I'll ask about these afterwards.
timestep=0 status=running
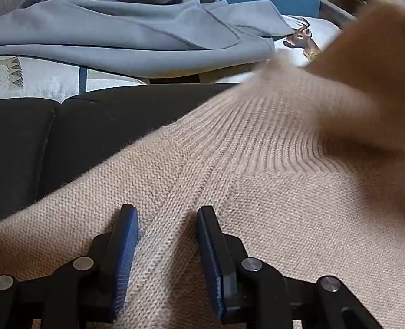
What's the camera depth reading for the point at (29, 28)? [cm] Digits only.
37.0
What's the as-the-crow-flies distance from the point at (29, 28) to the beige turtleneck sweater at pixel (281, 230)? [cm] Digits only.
51.1
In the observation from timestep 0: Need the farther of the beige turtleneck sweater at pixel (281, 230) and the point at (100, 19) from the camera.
point at (100, 19)
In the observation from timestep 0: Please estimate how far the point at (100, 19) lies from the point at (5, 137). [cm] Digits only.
35.6
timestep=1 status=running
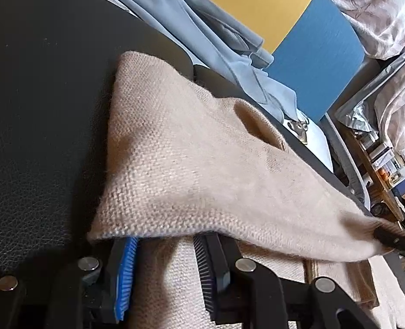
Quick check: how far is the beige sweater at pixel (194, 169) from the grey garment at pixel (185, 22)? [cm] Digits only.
56.2
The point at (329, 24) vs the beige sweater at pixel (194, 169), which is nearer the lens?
beige sweater at pixel (194, 169)
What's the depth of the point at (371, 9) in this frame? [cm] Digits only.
84.6
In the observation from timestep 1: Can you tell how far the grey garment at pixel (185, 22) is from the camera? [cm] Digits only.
58.4
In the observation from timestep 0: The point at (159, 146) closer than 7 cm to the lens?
nope
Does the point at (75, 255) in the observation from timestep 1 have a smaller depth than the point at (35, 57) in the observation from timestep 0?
yep
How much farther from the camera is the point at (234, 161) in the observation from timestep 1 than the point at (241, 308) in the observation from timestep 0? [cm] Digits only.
11.7
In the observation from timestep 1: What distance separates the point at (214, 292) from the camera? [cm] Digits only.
7.6
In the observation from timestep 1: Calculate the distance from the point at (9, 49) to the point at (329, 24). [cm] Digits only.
103.6
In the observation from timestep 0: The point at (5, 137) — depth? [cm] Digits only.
15.3
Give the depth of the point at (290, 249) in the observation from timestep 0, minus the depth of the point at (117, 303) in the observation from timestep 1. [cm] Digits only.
5.6
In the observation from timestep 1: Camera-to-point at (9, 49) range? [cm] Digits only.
13.0
